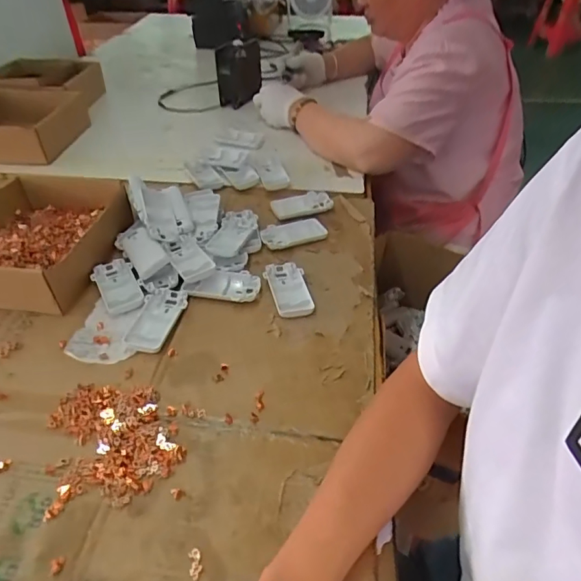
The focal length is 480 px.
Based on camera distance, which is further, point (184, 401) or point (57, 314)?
point (57, 314)

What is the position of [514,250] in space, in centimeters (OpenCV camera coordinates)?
(14.9, -2.7, 32.2)

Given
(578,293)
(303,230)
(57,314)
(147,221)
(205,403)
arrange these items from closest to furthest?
(578,293)
(205,403)
(57,314)
(147,221)
(303,230)

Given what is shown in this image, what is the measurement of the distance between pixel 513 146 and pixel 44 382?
34.16 inches

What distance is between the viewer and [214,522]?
0.405 metres

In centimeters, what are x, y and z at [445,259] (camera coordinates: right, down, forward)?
(31.3, -6.2, 97.9)

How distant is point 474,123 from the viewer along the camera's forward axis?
826 millimetres

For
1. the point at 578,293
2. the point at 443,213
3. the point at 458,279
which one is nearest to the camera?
the point at 578,293

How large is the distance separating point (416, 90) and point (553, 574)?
671 millimetres

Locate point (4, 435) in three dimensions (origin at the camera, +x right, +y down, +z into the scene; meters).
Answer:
(-0.272, 0.138, 0.461)

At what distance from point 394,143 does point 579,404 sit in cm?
60.4

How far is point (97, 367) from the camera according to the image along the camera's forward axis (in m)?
0.525

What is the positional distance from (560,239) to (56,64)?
1040 mm

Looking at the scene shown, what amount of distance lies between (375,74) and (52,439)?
100.8cm

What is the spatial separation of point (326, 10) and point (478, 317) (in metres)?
1.290

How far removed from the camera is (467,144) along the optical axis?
837 mm

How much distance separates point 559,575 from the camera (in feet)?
0.958

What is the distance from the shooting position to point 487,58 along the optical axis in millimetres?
785

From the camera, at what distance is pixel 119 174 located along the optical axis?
0.899 meters

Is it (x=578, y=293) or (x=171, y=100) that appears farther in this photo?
(x=171, y=100)

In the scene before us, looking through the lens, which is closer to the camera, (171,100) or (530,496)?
(530,496)

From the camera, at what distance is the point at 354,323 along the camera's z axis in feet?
1.896

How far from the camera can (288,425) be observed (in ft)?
1.560
